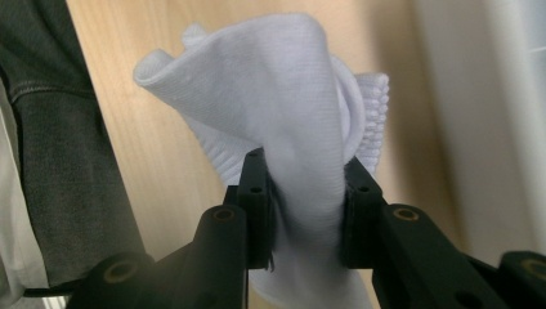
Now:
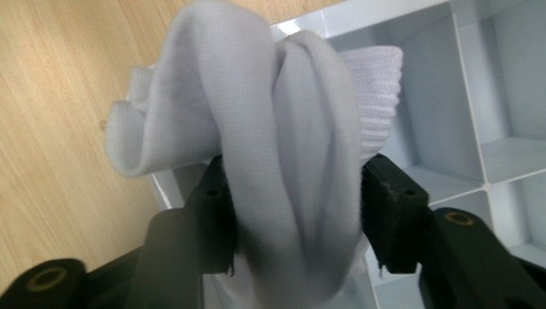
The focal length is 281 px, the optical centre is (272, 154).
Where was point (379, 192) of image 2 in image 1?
on the gripper
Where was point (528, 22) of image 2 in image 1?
out of view
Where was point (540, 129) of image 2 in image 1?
out of view
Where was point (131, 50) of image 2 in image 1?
out of view
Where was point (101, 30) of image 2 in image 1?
out of view
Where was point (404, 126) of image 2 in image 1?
out of view
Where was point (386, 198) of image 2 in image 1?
on the gripper
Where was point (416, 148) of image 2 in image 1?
out of view
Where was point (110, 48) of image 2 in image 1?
out of view
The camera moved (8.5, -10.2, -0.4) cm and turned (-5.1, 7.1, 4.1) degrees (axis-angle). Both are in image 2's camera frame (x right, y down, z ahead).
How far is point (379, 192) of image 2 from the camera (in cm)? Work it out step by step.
Same point in image 1: it moves with the camera, so can't triangulate
Estimated depth ~ 7.8 cm
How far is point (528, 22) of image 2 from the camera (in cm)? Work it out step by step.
Same point in image 1: out of view, so can't triangulate
Estimated depth ~ 14.5 cm
